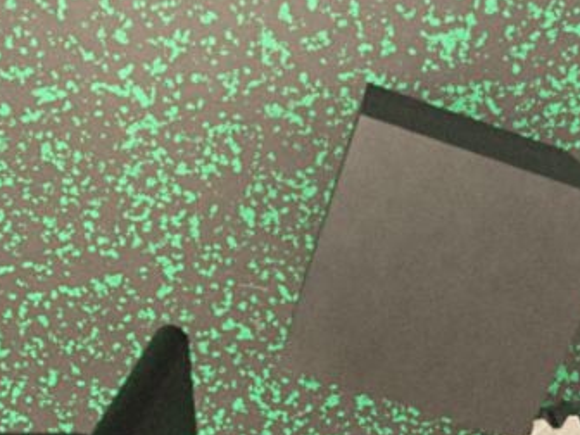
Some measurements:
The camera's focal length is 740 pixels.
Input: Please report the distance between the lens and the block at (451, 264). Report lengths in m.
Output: 0.135 m
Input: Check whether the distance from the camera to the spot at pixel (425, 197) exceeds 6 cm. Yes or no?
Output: yes
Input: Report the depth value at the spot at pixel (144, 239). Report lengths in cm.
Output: 19.8 cm
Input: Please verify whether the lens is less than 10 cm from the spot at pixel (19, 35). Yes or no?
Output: no
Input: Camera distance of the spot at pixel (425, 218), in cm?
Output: 13.3 cm
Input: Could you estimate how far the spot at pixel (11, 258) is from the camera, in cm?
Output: 20.4 cm
